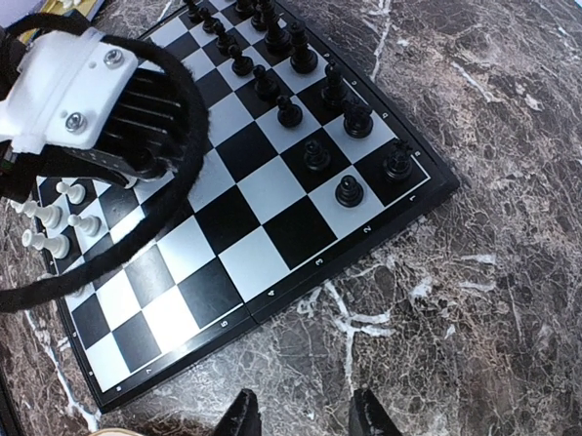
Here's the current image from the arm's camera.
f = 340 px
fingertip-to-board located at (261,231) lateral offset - 1 inch to the left
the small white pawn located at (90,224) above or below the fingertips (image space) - above
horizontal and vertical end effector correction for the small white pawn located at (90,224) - 6 inches to the left and 0 inches up
